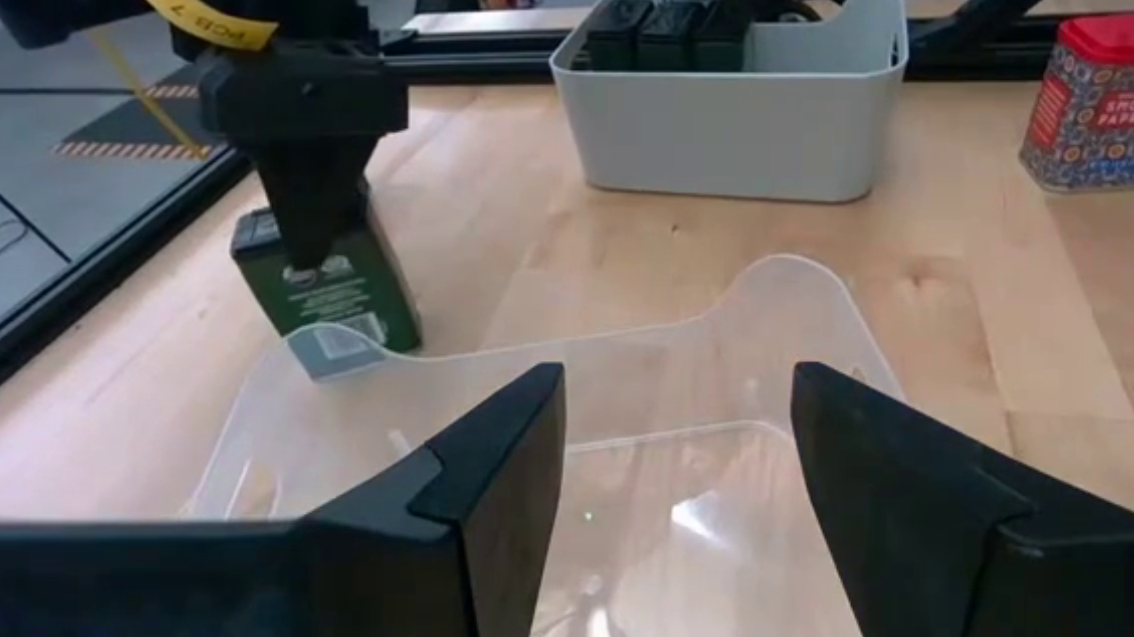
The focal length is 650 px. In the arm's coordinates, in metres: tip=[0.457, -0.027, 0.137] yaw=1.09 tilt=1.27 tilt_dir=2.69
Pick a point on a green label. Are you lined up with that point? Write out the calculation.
Green label: pixel (328, 292)
Where the gripper would land if it went straight down: below the picture
Gap right in the picture ~ -0.146 m
Gap up in the picture ~ 0.152 m
Picture right, in the arm's axes = (cos(yaw), sin(yaw)) = (cos(1.09), sin(1.09)) = (0.462, 0.887)
Picture up, in the arm's axes = (-sin(yaw), cos(yaw)) = (-0.887, 0.462)
Move = gap right * picture right + gap up * picture up = -0.146 * (0.462, 0.887) + 0.152 * (-0.887, 0.462) = (-0.202, -0.059) m
New position = tip + move = (0.457, -0.027) + (-0.202, -0.059) = (0.255, -0.086) m
Length of the move = sqrt((-0.202)**2 + (-0.059)**2) = 0.210 m
Lined up (within 0.02 m)? 0.210 >= 0.02, so no
